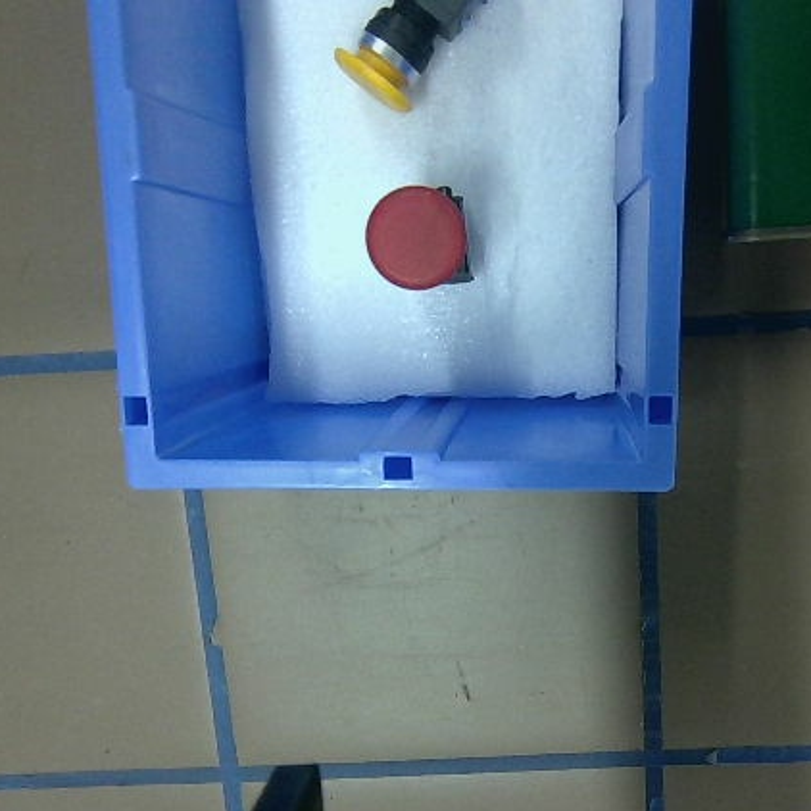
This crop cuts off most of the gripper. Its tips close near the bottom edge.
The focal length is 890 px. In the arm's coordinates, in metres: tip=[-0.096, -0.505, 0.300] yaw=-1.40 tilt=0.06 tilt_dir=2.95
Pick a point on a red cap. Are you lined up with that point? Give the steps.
Red cap: at (417, 225)
Going straight down, the gripper lands at: (558, 475)
Error right in the image ≈ -0.052 m
Error up in the image ≈ 0.117 m
Image right, in the arm's axes = (cos(yaw), sin(yaw)) = (cos(-1.40), sin(-1.40)) = (0.170, -0.985)
Image up, in the arm's axes = (-sin(yaw), cos(yaw)) = (0.985, 0.170)
Move = error right × image right + error up × image up = -0.052 × (0.170, -0.985) + 0.117 × (0.985, 0.170) = (0.106, 0.071) m
Target = tip + move = (-0.096, -0.505) + (0.106, 0.071) = (0.010, -0.434) m
Length of the move = √(0.106² + 0.071²) = 0.128 m
Lined up (within 0.02 m)? 0.128 ≥ 0.02, so no
